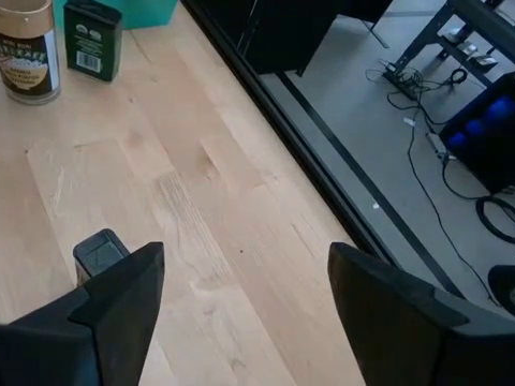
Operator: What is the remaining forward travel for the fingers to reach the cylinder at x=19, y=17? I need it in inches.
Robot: Approximately 9.4in.
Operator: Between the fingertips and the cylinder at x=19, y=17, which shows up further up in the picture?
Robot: In the picture, the cylinder at x=19, y=17 appears further up.
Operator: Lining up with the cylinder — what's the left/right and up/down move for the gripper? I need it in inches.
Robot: Move the gripper 7.1in to the left and 3.8in up.
